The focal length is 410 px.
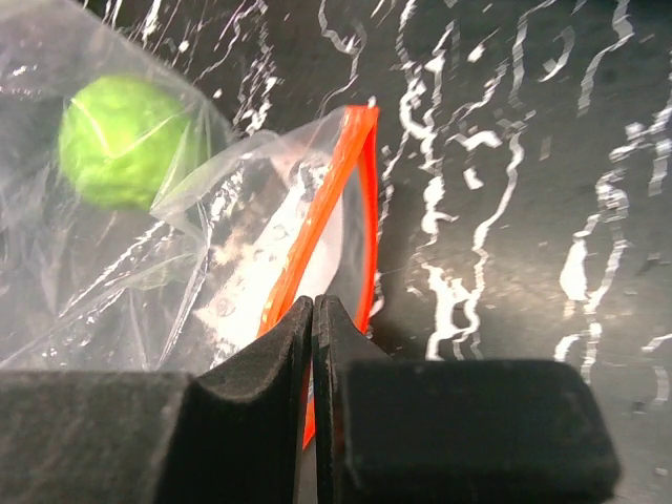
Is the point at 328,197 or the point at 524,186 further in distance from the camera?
the point at 524,186

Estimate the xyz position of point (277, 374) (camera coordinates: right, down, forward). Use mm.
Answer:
(-11, 23, 79)

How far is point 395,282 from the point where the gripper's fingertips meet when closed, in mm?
71

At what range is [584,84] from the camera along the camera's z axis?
0.642 feet

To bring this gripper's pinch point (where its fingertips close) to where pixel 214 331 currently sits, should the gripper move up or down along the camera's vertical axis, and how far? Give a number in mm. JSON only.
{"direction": "down", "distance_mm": 23}

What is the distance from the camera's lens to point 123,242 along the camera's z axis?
25.6 cm

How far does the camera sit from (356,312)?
0.665 ft

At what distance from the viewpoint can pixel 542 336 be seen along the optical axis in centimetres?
18.6

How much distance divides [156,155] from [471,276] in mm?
169

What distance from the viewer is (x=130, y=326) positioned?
0.243 metres

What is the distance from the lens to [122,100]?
0.673 ft

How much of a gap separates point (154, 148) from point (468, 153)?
0.159 metres

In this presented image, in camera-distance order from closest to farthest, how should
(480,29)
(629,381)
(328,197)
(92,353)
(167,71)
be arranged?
(328,197) → (629,381) → (480,29) → (92,353) → (167,71)

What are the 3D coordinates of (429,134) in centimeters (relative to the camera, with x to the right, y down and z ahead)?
(4.9, -6.3, 21.5)

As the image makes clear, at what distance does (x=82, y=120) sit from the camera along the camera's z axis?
0.202 m

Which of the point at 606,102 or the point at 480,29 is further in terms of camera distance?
the point at 480,29

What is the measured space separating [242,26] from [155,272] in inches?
6.46

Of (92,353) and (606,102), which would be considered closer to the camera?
(606,102)

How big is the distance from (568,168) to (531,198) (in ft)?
0.071

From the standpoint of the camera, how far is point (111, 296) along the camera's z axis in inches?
9.93

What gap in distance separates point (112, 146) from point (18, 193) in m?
0.144

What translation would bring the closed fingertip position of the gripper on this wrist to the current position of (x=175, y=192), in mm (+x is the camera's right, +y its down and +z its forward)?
(-77, -50, 69)

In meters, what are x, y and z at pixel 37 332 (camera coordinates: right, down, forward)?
(-0.190, 0.049, 0.260)

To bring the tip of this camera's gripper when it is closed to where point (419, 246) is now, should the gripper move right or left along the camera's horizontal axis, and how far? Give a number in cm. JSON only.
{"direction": "right", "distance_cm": 5.0}

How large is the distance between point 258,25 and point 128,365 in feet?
0.731

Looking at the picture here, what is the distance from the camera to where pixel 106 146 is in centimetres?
20.2

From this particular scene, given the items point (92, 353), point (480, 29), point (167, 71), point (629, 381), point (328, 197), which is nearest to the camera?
point (328, 197)
